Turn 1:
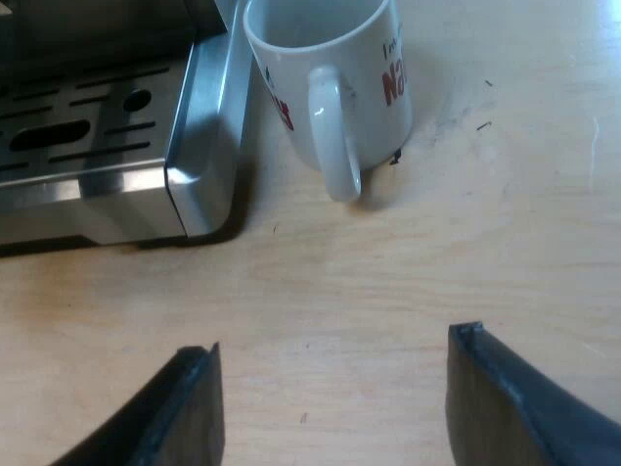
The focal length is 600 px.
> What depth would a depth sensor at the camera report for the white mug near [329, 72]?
0.305 meters.
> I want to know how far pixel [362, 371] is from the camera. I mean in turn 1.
0.298 meters, roughly.
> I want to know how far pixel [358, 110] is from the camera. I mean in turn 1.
Looks like 0.333 meters.
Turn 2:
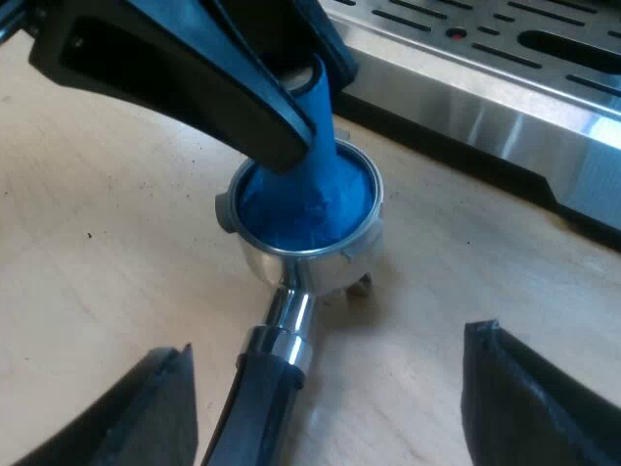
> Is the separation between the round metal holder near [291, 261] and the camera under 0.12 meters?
No
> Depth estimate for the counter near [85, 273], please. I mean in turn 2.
Depth: 0.295 meters.
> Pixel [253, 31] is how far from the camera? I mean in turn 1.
Estimated at 0.331 meters.
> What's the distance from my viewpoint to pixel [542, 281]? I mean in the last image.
I'd say 0.272 meters.
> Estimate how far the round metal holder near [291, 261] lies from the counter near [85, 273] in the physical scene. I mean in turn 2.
Estimated: 0.131 meters.
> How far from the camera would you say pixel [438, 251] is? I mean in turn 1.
Estimated at 0.326 meters.
